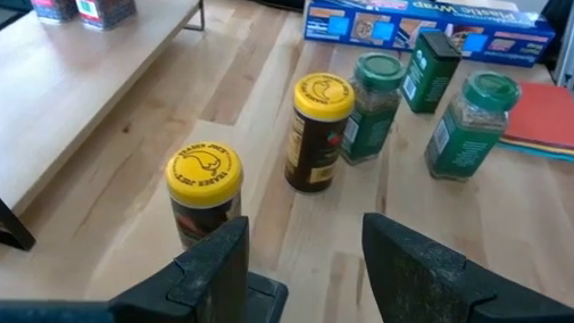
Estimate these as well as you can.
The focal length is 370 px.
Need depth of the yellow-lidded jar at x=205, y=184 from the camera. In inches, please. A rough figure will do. 9 in
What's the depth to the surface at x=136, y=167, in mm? 367 mm
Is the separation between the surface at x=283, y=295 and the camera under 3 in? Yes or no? no
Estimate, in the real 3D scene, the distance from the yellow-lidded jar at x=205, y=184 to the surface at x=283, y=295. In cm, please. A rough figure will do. 8 cm
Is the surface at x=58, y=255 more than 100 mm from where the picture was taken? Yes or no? yes
